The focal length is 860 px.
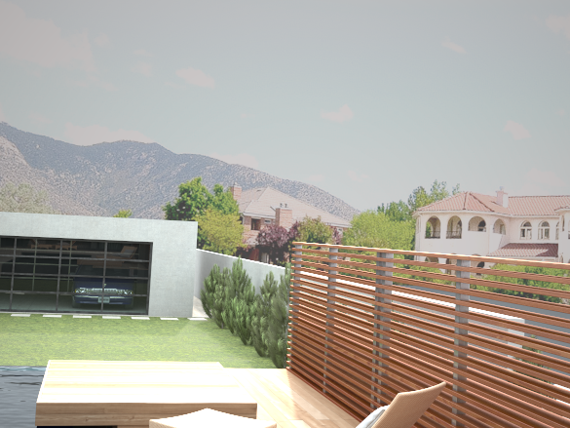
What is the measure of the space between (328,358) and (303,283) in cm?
154

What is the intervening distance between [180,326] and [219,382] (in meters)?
13.8

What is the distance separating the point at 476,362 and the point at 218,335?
49.3 feet

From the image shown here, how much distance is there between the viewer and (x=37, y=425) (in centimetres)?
781

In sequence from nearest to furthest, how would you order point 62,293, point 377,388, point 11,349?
point 377,388, point 11,349, point 62,293

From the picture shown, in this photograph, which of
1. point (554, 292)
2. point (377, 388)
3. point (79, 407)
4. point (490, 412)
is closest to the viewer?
point (554, 292)

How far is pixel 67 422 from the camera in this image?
7.87 metres

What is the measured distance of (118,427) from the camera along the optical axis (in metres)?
8.00

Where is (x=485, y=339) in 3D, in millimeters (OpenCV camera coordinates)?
(1471, 919, 6354)

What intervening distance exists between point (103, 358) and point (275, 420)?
8436 mm

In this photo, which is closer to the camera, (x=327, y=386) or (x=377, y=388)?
(x=377, y=388)

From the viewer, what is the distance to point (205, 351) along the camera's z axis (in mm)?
18034

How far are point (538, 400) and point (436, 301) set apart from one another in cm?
527

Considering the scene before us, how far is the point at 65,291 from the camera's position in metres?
24.8

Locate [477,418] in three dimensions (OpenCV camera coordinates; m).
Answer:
(1.37, 1.45, 6.20)

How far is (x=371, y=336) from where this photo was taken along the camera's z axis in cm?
854

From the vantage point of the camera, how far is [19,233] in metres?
24.4

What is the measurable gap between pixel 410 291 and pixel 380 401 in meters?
1.35

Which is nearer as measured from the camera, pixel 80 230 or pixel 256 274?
pixel 256 274

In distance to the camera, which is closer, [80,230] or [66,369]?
[66,369]

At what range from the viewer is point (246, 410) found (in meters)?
8.23

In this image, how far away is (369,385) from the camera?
8.76m

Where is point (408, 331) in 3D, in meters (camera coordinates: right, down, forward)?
(1.08, 1.03, 7.58)
